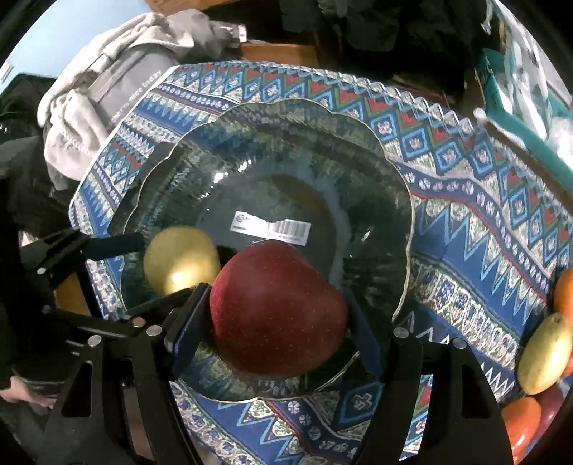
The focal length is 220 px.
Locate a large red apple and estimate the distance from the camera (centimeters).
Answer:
(276, 308), 8.2 centimeters

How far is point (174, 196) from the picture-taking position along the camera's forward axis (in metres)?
0.224

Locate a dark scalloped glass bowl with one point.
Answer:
[272, 107]

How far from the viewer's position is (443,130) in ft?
0.510

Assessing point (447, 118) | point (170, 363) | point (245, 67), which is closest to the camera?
point (170, 363)

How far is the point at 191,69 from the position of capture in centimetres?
31.1

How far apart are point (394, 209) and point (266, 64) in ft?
0.890

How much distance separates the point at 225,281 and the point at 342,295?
0.054m

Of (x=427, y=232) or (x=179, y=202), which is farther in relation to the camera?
(x=179, y=202)

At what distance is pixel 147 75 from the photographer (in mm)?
342

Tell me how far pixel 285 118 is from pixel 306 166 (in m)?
0.049

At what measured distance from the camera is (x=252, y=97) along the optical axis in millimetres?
248

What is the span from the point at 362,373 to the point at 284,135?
0.198 m

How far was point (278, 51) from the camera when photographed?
0.563 m

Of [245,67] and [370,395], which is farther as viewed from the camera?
[245,67]

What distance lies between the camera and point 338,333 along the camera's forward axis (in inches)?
3.41

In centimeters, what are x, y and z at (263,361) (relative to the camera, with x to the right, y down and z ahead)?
(-0.6, 5.5, 8.2)

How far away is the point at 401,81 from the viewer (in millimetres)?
486

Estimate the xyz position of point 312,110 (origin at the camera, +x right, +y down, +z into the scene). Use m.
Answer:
(0.030, -0.103, 0.167)

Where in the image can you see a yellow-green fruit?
[546, 354]
